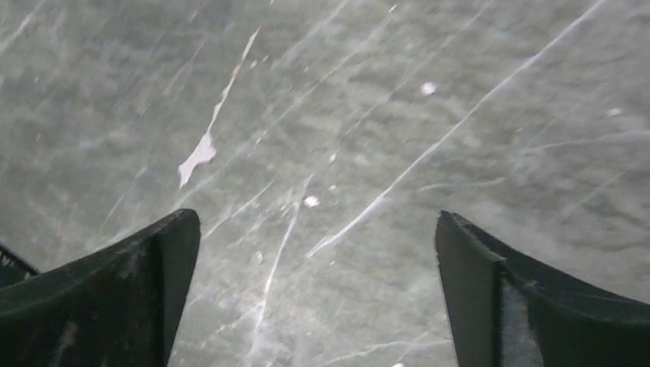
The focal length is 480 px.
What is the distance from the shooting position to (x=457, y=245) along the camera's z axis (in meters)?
0.123

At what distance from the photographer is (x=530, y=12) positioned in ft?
0.849

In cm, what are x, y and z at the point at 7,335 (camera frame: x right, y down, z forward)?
(-4.3, 2.1, 6.6)

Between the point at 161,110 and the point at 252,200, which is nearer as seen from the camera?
the point at 252,200

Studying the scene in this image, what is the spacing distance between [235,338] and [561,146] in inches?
8.56

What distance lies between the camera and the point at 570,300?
0.247ft

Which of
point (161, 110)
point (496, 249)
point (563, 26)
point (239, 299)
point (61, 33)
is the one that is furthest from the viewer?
point (61, 33)

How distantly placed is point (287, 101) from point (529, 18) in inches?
5.85

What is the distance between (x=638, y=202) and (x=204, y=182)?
0.248 meters

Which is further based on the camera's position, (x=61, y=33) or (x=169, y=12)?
(x=61, y=33)

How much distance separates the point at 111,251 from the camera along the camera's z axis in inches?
4.34

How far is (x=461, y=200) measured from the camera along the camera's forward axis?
0.262 m

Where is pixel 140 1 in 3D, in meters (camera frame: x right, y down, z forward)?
(-0.130, -0.129, 0.332)

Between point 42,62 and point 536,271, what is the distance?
0.377 m

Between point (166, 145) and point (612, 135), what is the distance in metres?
0.266

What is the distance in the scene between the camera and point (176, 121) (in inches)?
12.44

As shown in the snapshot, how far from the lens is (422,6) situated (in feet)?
0.905

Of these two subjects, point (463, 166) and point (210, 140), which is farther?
point (210, 140)

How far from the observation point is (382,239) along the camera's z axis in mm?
272

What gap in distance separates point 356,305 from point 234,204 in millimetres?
97

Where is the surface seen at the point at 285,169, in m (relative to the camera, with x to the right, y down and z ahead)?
(-0.024, -0.009, 0.292)

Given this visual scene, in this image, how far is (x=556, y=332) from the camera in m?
0.070

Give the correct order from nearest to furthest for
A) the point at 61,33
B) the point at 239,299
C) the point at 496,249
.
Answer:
the point at 496,249 → the point at 239,299 → the point at 61,33
